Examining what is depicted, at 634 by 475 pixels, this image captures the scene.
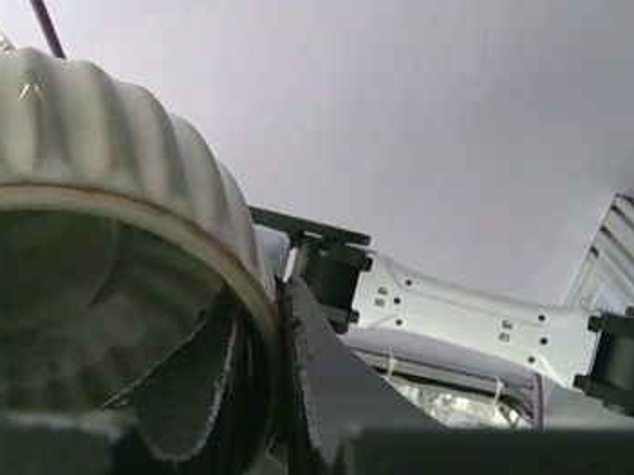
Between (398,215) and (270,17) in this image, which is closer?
(270,17)

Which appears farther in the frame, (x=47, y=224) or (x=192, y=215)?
(x=47, y=224)

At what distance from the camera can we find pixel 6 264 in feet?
0.553

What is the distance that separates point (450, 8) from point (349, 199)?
0.252 metres

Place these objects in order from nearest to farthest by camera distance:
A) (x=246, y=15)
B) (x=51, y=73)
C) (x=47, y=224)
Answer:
1. (x=51, y=73)
2. (x=47, y=224)
3. (x=246, y=15)

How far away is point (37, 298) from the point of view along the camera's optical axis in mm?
175

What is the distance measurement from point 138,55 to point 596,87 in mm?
525

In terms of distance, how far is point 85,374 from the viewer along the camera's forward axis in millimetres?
176

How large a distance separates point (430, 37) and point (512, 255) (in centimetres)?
30.0

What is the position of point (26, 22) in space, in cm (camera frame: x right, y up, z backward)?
(-32.1, 23.7, -75.0)

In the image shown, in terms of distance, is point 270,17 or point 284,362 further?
point 270,17

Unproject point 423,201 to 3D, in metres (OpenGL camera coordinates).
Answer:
(0.130, 0.045, -0.874)

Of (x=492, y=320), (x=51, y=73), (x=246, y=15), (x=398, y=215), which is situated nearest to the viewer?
(x=51, y=73)

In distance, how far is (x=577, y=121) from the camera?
83.1 centimetres

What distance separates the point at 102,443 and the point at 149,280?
14.3 centimetres

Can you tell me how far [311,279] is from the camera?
2.006 ft

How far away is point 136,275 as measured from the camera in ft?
0.591

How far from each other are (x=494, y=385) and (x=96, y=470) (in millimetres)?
977

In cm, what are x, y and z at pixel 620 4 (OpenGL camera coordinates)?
(33.0, 25.4, -77.1)

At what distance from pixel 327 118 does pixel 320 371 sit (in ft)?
2.455

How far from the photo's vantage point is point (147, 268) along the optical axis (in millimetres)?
178

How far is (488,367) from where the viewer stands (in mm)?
964

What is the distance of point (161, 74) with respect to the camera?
799mm
